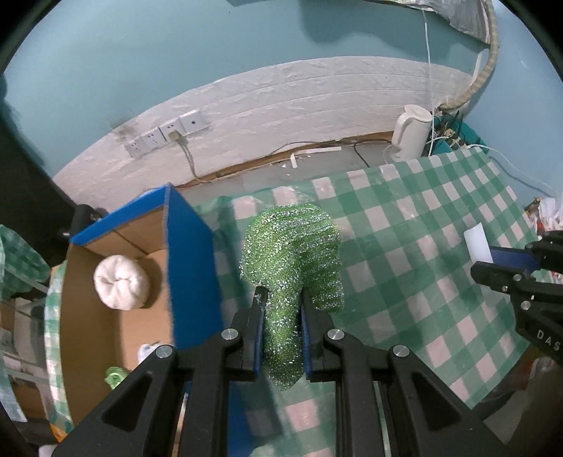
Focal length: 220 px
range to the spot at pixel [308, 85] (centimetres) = 61
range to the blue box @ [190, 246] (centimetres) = 21
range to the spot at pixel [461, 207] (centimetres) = 28
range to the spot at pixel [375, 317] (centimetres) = 23
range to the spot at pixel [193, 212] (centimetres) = 25
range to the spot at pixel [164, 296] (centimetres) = 27
